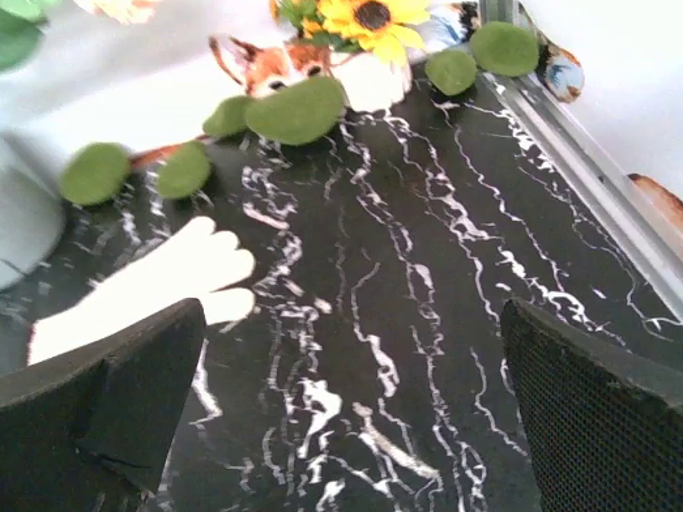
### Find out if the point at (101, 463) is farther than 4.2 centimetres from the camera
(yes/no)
yes

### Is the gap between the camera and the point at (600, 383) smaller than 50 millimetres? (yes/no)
no

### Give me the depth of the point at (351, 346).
About 40.3 centimetres.

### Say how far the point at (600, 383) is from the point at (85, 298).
Somewhere around 50.9 centimetres.

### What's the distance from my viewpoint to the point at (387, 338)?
The point at (387, 338) sits about 40.0 centimetres away.

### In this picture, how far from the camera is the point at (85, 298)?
The depth is 50.4 centimetres.

